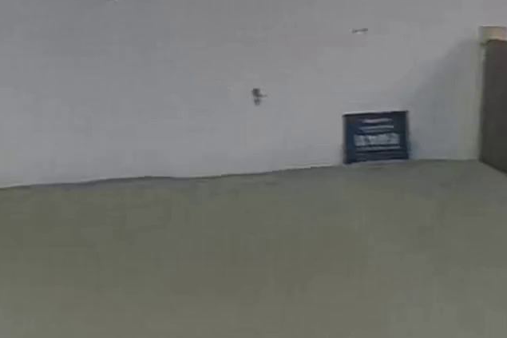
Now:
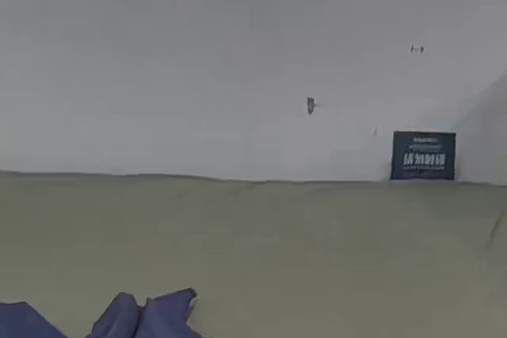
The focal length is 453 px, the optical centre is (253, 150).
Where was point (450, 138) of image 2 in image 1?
[402, 116]
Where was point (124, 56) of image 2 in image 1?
[71, 66]
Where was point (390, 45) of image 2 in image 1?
[333, 30]
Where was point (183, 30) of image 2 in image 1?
[125, 35]
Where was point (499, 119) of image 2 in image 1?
[452, 93]
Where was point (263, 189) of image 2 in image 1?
[215, 187]
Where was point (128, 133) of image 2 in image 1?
[84, 141]
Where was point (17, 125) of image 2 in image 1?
out of view
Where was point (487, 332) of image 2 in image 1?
[417, 331]
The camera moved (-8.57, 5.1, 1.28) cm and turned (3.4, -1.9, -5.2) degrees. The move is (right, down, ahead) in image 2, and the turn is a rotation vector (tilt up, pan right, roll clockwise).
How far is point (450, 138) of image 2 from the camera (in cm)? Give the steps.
In image 1: (402, 116)
Lens distortion: too large to triangulate
Estimated depth ≈ 115.0 cm
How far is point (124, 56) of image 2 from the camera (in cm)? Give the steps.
In image 1: (71, 66)
Lens distortion: too large to triangulate
Estimated depth ≈ 112.5 cm
